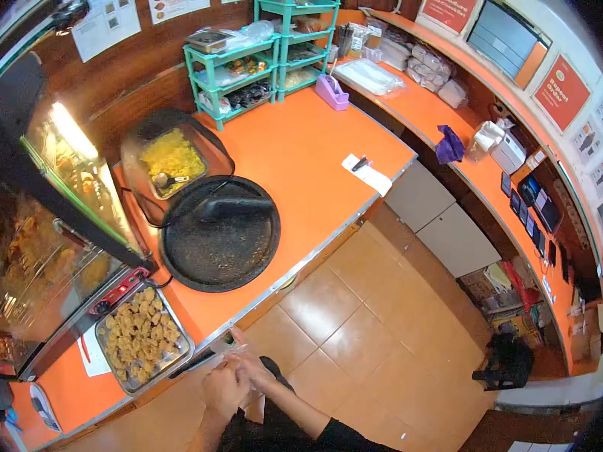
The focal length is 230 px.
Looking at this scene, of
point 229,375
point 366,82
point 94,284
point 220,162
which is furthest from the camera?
point 366,82

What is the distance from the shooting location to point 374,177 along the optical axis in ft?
2.651

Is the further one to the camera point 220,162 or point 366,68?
point 366,68

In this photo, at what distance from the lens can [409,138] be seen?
1.241m

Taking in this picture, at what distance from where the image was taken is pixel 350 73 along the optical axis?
0.934 metres

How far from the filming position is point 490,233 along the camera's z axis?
103.2 centimetres

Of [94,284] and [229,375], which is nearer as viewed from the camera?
[229,375]

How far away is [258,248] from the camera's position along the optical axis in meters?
0.597

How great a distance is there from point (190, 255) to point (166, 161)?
0.365 m

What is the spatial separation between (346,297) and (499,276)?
1186mm

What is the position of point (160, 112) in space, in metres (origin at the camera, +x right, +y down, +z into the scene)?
(-0.540, -0.446, 0.694)

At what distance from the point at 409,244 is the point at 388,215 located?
0.932 ft

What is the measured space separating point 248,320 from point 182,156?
85.1 cm

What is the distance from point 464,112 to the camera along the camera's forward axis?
103.3 centimetres

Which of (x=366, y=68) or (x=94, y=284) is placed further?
(x=366, y=68)

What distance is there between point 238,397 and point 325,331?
1108 millimetres

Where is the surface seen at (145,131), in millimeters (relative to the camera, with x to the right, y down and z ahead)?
(-591, -367, 685)

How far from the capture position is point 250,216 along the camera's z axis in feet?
2.030

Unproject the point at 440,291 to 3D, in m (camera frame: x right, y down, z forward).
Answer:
(1.077, 0.497, 1.506)

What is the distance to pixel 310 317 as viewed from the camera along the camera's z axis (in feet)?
4.459

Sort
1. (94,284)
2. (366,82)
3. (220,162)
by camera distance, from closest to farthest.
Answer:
(94,284) → (220,162) → (366,82)

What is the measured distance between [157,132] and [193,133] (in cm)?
15.2

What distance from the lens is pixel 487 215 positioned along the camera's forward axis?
3.127ft
